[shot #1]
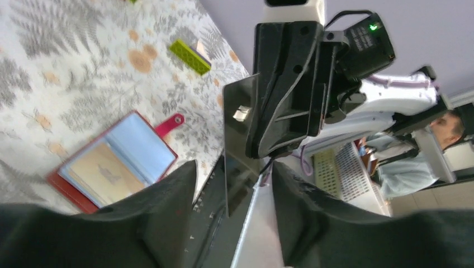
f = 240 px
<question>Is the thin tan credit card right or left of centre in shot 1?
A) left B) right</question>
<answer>A</answer>
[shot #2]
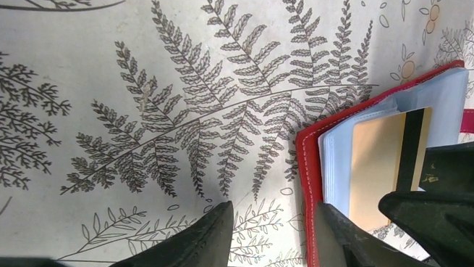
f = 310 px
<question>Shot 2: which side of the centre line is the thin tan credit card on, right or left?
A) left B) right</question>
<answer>B</answer>
